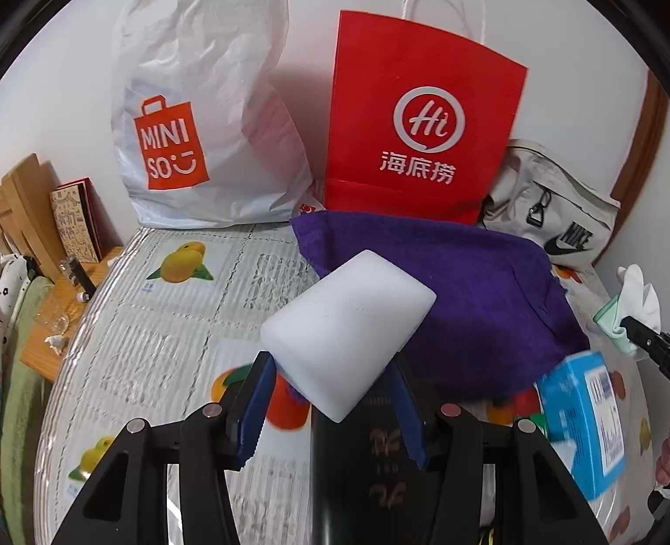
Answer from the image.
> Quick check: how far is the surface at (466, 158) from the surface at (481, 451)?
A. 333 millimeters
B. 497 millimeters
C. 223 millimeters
A.
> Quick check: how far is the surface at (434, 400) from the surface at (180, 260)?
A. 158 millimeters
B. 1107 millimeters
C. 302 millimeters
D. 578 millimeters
C.
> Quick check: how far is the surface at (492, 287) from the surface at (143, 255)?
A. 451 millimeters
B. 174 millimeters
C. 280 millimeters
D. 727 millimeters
A.
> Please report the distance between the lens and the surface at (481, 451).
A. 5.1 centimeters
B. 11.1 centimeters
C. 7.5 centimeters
A.
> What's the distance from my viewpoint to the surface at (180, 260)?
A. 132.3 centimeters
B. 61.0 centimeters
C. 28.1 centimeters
C.
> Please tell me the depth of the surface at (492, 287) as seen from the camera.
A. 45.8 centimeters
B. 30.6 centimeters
B.
